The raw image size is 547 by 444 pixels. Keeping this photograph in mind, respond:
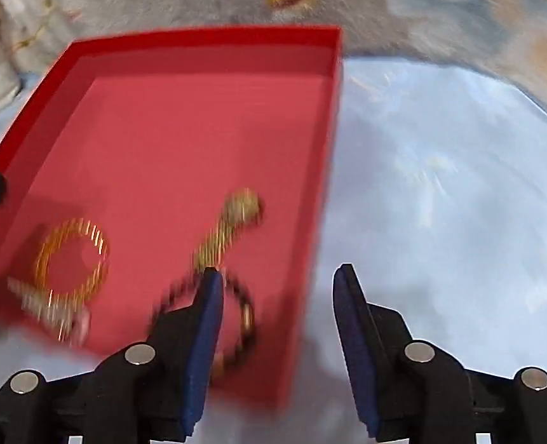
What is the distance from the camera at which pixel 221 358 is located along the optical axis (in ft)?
0.663

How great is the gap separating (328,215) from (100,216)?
157mm

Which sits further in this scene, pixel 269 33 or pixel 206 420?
pixel 269 33

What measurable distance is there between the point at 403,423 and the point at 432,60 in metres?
0.256

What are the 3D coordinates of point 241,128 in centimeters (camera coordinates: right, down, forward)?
(-2.3, -6.7, 27.7)

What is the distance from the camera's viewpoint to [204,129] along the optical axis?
0.282 metres

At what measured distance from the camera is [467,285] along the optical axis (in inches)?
7.64

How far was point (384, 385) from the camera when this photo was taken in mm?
73

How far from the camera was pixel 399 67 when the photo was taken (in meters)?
0.260

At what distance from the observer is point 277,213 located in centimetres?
24.0

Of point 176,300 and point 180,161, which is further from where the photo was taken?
point 180,161

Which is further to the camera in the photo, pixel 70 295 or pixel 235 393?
pixel 70 295

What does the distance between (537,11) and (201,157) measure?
245 millimetres

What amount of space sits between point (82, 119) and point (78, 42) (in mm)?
73

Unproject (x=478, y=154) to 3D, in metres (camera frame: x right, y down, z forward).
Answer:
(0.128, -0.040, 0.220)

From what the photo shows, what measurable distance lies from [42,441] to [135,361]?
0.027 metres

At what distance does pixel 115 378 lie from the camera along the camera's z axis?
6.9 centimetres

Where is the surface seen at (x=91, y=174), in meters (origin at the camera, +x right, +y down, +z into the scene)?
(-0.140, -0.034, 0.279)

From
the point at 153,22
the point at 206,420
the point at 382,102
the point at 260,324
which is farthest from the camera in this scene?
the point at 153,22

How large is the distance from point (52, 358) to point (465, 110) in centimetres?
30.9

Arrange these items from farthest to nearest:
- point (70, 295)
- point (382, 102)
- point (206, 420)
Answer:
1. point (382, 102)
2. point (70, 295)
3. point (206, 420)

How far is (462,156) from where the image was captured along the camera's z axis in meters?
0.223

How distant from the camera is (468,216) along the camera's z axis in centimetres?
20.8
